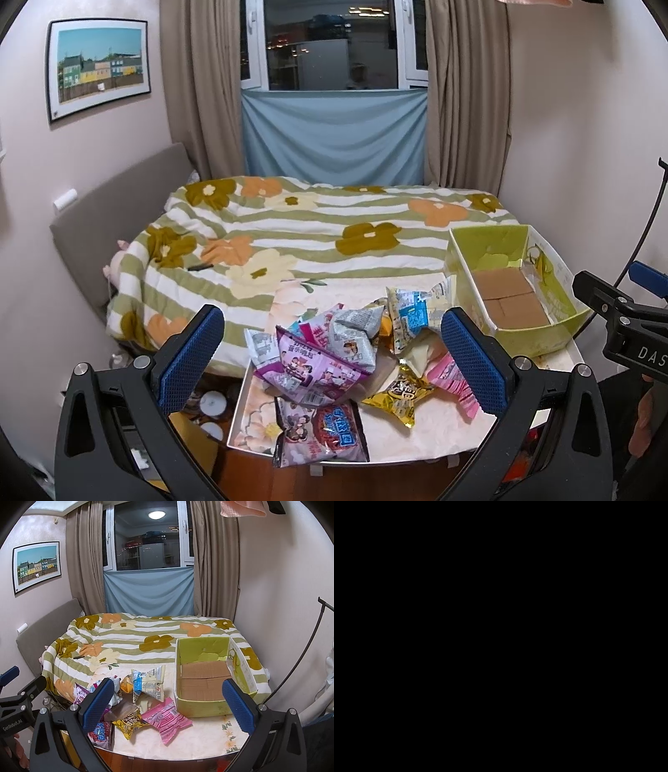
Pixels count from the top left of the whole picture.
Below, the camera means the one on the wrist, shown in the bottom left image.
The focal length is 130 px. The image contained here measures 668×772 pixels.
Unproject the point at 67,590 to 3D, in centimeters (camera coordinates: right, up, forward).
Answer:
(-136.1, 71.7, 123.0)

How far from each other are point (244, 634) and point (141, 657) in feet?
3.628

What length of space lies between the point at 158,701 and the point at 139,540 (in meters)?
1.763

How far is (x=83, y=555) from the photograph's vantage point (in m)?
1.047

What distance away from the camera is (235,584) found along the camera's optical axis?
125.4 cm

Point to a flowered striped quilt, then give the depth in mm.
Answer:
(133, 636), 1127 mm

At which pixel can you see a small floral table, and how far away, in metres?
(209, 740), 0.292 metres

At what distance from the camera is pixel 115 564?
135.7 cm

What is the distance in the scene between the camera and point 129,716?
1.111 feet

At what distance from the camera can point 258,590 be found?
2.960 ft

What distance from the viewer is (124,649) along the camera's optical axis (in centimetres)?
100.9

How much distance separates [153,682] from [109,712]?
0.181 m

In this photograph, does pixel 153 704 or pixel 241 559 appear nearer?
pixel 153 704

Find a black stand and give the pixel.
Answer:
[308, 644]

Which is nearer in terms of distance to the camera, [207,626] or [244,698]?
[244,698]

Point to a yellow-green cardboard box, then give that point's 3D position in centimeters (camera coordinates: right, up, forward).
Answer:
[200, 706], at (8.9, -17.0, 30.9)

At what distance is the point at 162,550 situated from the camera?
4.279 feet

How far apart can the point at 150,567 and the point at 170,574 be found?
0.280 m

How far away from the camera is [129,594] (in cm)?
158.3

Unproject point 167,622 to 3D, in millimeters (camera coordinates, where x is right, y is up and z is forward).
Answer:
(1, 204, 1273)

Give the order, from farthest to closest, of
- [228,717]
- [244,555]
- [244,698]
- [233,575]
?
[233,575], [244,555], [228,717], [244,698]
